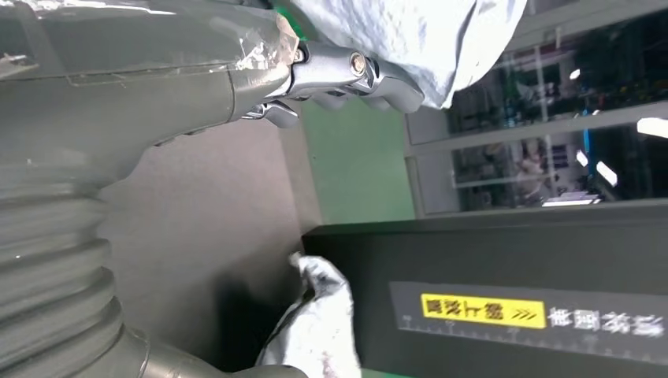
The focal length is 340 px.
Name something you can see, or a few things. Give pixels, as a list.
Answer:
- crumpled grey parcel [315, 330]

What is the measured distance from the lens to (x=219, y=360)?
245 mm
